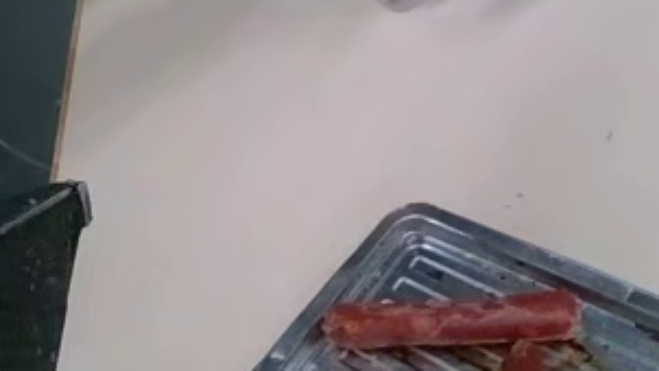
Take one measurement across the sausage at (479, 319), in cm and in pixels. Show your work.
Real size ≈ 8.9 cm
Edges: (323, 328), (578, 314)
Size in the image = √((578 - 323)² + (328 - 314)²) = 255 px
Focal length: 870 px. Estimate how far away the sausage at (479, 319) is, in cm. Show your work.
Depth = focal length · real size / size in the image = 870 · 8.9 / 255 = 30.4 cm
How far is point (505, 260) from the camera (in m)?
0.326
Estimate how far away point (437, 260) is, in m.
0.333
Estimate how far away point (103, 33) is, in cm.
47.9
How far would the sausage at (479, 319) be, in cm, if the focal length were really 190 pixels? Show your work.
Depth = focal length · real size / size in the image = 190 · 8.9 / 255 = 6.6 cm
